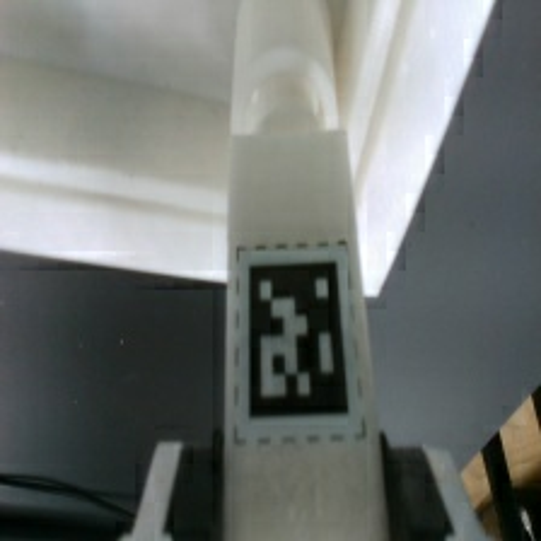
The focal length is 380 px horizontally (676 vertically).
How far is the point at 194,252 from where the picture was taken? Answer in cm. 14.7 cm
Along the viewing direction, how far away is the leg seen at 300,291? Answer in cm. 7.7 cm
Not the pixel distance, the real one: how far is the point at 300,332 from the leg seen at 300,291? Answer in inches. 0.2 in
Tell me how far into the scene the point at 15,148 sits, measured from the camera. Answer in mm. 126 mm
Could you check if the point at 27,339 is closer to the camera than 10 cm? no
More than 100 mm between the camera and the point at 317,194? no
